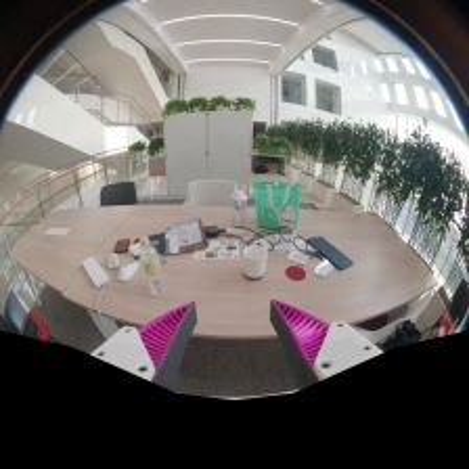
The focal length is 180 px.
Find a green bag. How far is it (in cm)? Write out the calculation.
Pixel: (277, 204)
Opposite edges: (277, 183), (277, 227)
Size in pixels = 227 - 183 = 44 px
True size ≈ 24.9 cm
Distance from the camera = focal length · true size / size in pixels = 180 · 24.9 / 44 = 101.9 cm
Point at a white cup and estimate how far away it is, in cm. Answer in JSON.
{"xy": [254, 258], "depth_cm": 64.1}
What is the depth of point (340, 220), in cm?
121.0
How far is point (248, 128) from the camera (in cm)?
283.2
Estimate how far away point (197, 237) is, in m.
0.892
